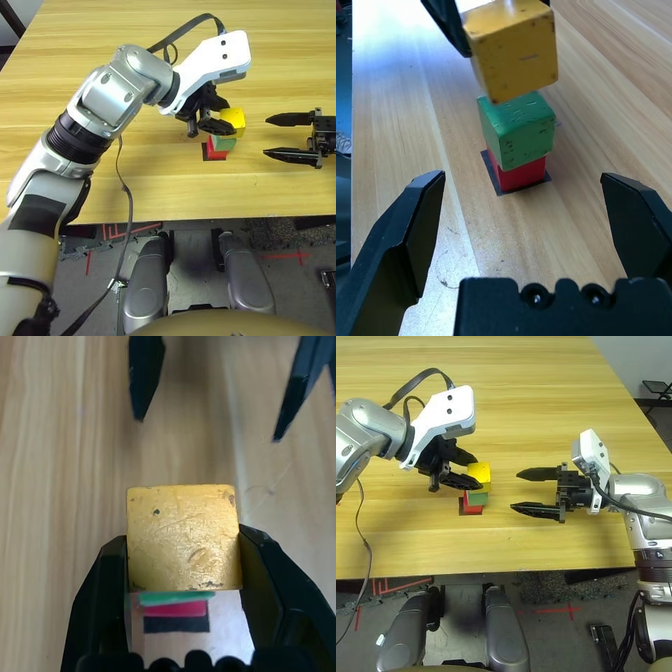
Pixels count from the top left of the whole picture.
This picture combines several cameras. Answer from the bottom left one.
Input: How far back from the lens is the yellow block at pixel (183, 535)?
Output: 11.5 centimeters
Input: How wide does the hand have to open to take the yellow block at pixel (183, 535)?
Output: 4.1 centimeters
